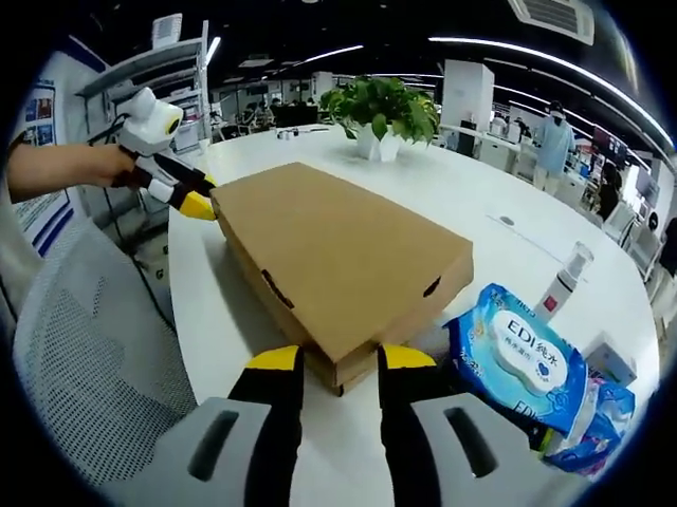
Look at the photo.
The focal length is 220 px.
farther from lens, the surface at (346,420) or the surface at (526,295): The surface at (526,295).
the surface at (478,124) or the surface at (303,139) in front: The surface at (303,139).
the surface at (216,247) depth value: 31.4 cm.
